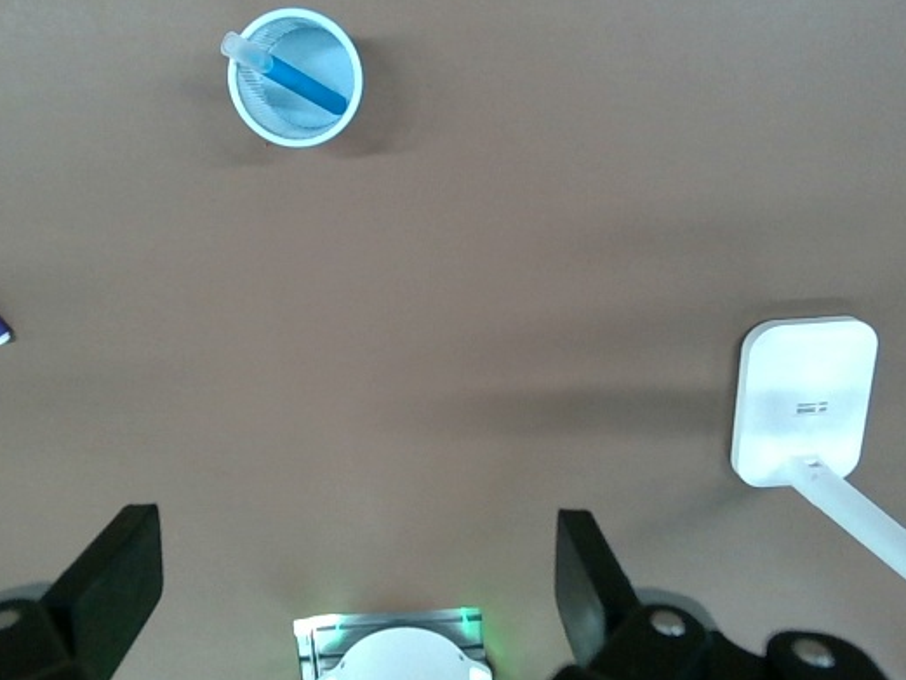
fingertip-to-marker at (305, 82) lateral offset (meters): left: 0.062
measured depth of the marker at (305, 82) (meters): 0.488
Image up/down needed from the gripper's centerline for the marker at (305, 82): up
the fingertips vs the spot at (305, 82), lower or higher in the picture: lower
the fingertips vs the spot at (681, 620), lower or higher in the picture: higher
